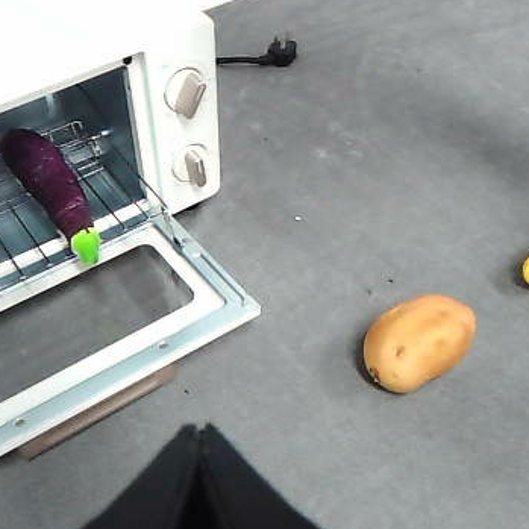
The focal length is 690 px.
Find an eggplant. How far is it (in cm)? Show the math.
Pixel: (32, 156)
Opposite edges: (41, 205), (76, 178)
Apparent size = √((76 - 41)² + (205 - 178)²) = 44 px
Real size ≈ 3.6 cm
Distance = focal length × real size / apparent size = 690 × 3.6 / 44 = 56.5 cm
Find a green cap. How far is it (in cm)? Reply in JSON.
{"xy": [87, 240], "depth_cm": 53.3}
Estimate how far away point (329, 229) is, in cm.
66.8
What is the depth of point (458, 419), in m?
0.529
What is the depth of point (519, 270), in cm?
62.0
